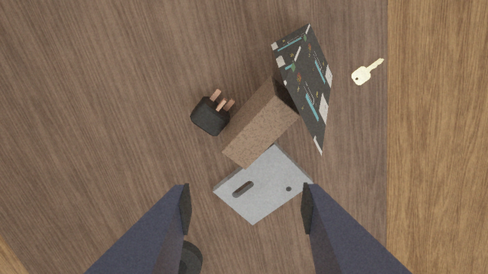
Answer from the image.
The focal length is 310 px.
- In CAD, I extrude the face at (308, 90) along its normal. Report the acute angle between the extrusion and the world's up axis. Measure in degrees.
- 72°.
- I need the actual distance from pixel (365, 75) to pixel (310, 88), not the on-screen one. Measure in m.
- 0.14 m.
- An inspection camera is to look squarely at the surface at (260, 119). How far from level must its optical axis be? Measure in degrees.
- 90°.
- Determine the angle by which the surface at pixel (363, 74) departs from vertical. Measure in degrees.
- 90°.
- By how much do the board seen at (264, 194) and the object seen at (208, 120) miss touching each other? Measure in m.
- 0.07 m.
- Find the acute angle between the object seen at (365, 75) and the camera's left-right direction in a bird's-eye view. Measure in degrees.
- 41°.
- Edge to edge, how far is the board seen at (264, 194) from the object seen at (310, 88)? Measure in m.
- 0.07 m.
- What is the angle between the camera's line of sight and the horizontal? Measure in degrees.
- 63°.
